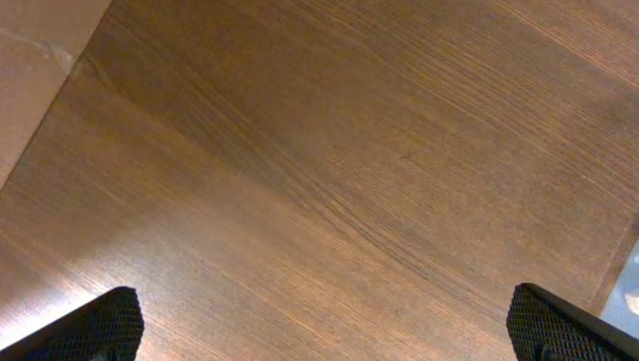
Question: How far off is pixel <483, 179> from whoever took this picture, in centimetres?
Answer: 38.6

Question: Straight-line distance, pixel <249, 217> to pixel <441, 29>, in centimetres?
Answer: 27.6

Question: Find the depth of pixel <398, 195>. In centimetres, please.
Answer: 39.5

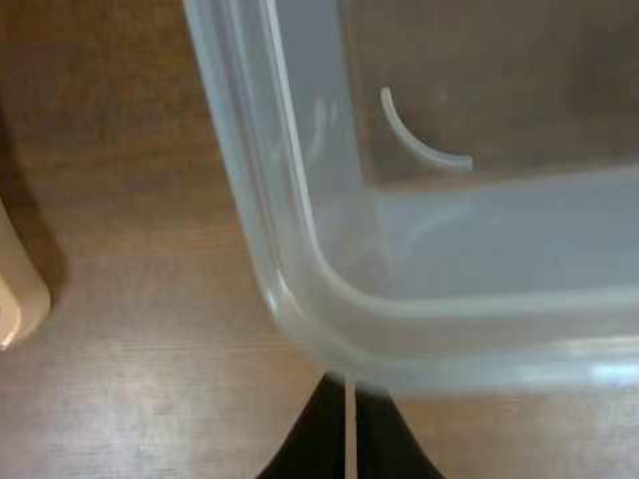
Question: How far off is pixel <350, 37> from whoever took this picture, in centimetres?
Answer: 14.3

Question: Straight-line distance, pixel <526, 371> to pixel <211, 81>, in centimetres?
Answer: 15.9

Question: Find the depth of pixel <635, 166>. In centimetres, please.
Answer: 13.9

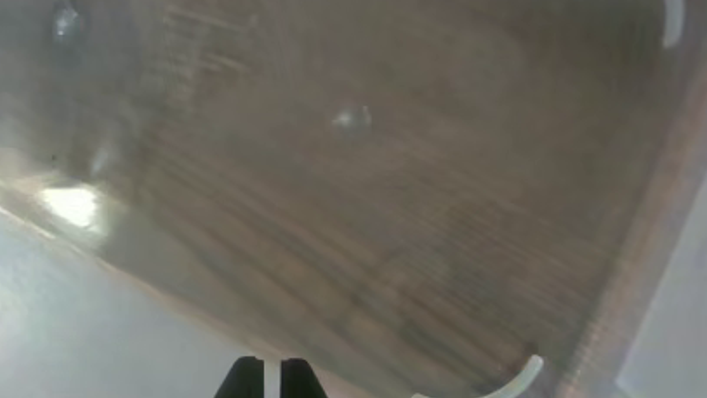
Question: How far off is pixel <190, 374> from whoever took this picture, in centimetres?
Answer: 19.0

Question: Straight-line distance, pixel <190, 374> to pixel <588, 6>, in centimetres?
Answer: 16.9

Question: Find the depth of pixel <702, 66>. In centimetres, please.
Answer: 16.1

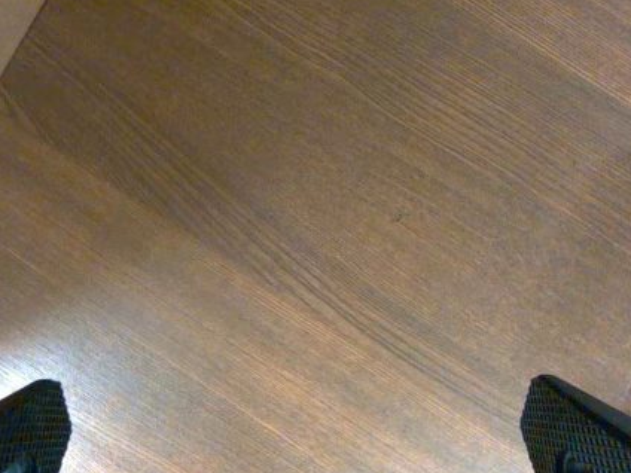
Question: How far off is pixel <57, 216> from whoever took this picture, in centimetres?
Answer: 41.0

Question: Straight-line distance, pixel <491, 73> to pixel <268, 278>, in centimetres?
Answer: 24.9

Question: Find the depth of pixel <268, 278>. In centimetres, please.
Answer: 40.2

